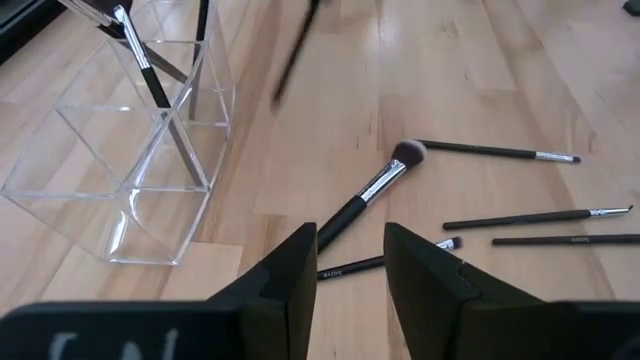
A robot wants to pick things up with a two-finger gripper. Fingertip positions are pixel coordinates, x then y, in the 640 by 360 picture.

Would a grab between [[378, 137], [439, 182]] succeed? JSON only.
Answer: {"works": true}

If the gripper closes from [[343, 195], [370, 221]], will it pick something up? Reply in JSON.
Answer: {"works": true}

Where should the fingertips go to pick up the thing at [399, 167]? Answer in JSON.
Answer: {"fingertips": [[358, 166], [405, 201]]}

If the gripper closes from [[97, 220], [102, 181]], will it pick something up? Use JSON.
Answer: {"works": true}

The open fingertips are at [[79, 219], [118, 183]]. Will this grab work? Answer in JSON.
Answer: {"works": false, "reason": "slips"}

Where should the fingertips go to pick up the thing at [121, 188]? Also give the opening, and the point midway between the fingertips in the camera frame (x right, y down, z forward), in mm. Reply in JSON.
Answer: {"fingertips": [[77, 219], [85, 186]], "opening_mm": 28, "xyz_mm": [-169, 13, 225]}

